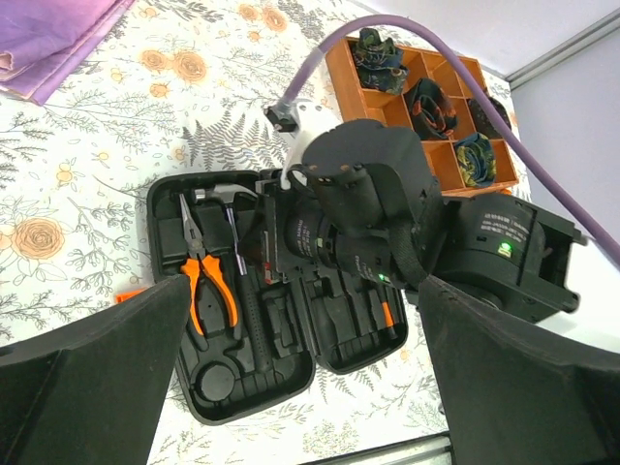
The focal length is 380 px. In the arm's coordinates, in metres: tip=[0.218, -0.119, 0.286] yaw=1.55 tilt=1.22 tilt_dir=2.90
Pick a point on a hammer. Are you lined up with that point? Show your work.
Hammer: pixel (225, 193)
Spot straight below the gripper: (166, 322)
Gap right in the picture ≈ 0.043 m
Gap up in the picture ≈ 0.140 m
Picture right, in the arm's axes = (cos(yaw), sin(yaw)) = (cos(1.55), sin(1.55)) = (0.021, 1.000)
Picture up, in the arm's axes = (-sin(yaw), cos(yaw)) = (-1.000, 0.021)
Move = gap right × picture right + gap up × picture up = 0.043 × (0.021, 1.000) + 0.140 × (-1.000, 0.021) = (-0.139, 0.046) m
New position = tip + move = (0.218, -0.119) + (-0.139, 0.046) = (0.079, -0.073) m
Length of the move = √((-0.139)² + 0.046²) = 0.146 m
Lined up (within 0.02 m)? 0.146 ≥ 0.02, so no
